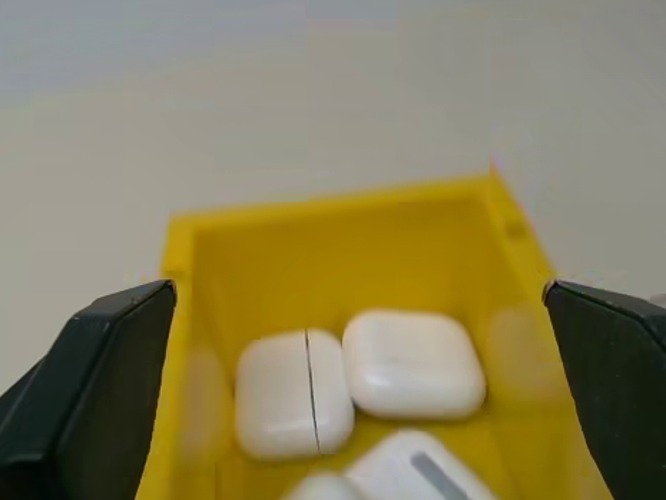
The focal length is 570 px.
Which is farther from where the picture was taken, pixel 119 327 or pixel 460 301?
pixel 460 301

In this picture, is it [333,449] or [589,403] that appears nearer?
[589,403]

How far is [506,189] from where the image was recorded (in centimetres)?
17.6

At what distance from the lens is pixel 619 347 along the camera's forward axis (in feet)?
0.268

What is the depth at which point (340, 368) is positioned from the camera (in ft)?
0.611

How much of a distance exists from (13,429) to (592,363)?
0.081 m

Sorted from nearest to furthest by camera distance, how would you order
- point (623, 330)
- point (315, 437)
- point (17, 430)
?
point (17, 430) < point (623, 330) < point (315, 437)

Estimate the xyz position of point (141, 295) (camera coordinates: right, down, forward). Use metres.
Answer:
(-0.030, 0.007, 0.086)

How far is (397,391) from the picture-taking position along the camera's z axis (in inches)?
6.89

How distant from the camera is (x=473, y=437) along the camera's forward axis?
0.612 feet

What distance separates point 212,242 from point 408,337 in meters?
0.072

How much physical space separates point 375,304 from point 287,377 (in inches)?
1.62

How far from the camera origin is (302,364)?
0.188 m

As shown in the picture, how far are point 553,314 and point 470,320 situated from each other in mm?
95

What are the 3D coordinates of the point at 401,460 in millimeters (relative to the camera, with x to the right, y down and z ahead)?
(20, 63, 165)

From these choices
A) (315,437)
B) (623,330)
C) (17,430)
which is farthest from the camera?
(315,437)

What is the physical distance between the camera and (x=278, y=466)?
181 mm

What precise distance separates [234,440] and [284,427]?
1.9 cm

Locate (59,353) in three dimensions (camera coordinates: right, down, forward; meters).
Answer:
(-0.034, 0.013, 0.068)

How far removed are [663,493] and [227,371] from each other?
13.9cm

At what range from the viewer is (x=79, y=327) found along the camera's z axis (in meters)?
0.073

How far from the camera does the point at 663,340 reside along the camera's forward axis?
74mm
